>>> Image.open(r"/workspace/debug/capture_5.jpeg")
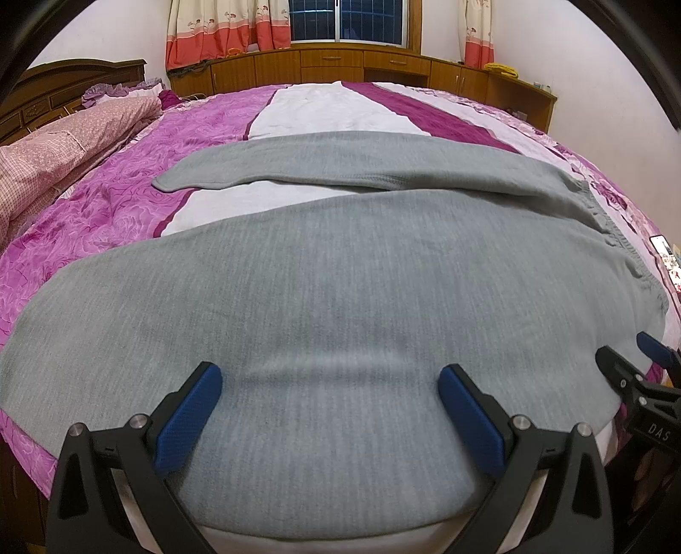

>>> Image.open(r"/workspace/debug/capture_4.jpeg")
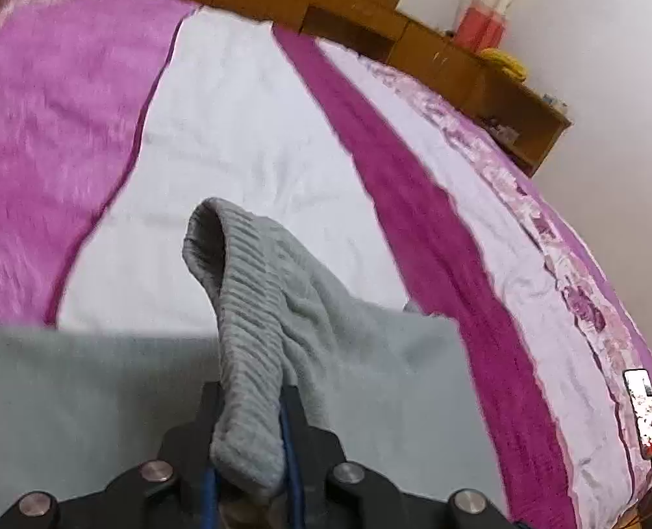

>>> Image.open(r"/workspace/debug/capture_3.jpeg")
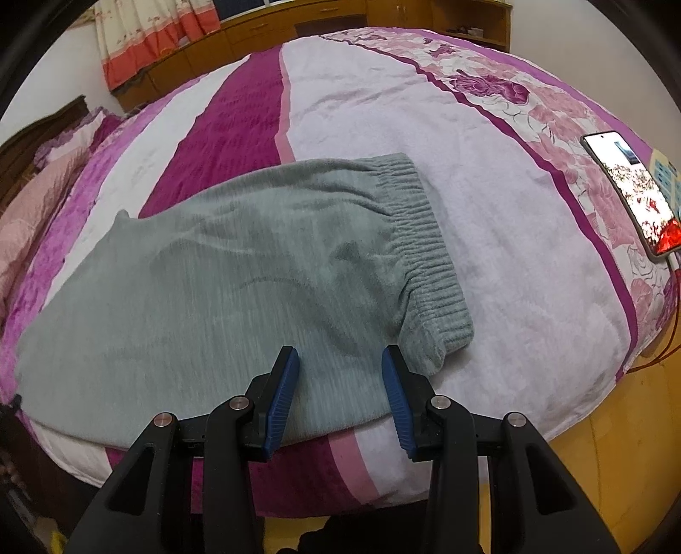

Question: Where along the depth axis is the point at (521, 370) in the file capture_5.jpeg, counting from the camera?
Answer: approx. 9.5 centimetres

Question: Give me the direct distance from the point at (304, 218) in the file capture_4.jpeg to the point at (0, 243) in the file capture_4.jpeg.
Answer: approx. 27.6 centimetres

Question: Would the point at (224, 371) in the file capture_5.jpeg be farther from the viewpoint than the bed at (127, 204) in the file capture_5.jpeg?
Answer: nope

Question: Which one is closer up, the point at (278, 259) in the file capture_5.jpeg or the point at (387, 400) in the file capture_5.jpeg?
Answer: the point at (387, 400) in the file capture_5.jpeg

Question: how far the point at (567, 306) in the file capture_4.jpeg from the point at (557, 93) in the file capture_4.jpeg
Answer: approx. 211.5 centimetres

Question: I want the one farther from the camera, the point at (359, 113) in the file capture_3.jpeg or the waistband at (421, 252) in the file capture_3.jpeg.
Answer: the point at (359, 113) in the file capture_3.jpeg

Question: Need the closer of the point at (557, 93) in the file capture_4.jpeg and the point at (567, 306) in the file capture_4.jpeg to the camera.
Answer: the point at (567, 306) in the file capture_4.jpeg

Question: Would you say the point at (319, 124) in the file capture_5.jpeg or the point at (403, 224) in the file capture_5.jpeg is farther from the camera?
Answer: the point at (319, 124) in the file capture_5.jpeg

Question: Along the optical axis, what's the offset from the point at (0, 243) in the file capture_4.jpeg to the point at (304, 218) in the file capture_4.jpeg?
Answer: approx. 19.5 centimetres

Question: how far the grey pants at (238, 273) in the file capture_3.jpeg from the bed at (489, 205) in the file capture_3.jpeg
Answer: approx. 15.4 centimetres

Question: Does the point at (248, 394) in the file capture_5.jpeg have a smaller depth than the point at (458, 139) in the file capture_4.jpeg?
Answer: yep

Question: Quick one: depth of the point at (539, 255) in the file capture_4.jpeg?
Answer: approx. 63.7 centimetres

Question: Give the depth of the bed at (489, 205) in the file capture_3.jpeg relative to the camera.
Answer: approx. 13.6 centimetres

